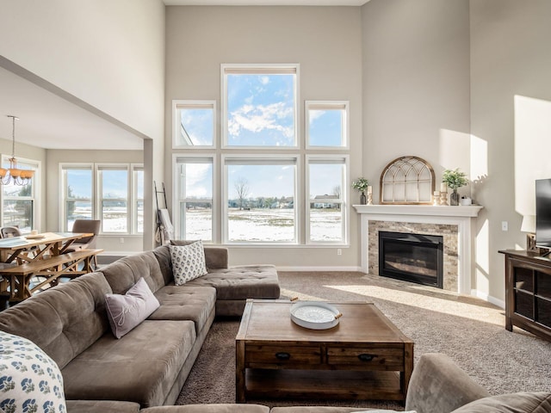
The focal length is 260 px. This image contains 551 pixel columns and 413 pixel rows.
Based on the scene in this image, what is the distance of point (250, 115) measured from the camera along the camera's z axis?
5.09 meters

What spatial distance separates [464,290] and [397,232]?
123cm

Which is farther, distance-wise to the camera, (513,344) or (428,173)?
(428,173)

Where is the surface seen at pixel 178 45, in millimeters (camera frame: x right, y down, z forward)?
(-1837, -3062, 4941)

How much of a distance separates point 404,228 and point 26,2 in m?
5.14

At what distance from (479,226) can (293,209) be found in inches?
115

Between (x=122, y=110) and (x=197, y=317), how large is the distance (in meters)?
2.87

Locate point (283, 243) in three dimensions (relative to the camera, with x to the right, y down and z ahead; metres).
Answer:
(0.16, 0.71, 5.08)

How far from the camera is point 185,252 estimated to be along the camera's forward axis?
3.14 metres

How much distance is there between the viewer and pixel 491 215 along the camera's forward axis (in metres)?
3.57

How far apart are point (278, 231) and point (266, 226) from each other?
0.85 ft

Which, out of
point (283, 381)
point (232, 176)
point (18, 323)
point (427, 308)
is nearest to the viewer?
point (18, 323)

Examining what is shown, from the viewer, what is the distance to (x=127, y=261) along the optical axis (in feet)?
7.91

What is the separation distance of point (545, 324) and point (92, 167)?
27.9 feet

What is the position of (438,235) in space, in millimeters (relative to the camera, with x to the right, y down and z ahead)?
(2571, 455, 4105)

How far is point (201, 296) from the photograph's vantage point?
8.36ft

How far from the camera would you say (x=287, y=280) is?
4.37m

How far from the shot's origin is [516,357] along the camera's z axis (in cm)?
227

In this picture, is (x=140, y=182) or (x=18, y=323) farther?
(x=140, y=182)

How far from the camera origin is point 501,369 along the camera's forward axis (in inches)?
82.7

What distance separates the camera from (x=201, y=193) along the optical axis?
16.8 feet

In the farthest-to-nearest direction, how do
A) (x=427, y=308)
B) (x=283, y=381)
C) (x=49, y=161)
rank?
(x=49, y=161)
(x=427, y=308)
(x=283, y=381)

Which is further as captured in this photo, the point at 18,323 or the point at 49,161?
the point at 49,161
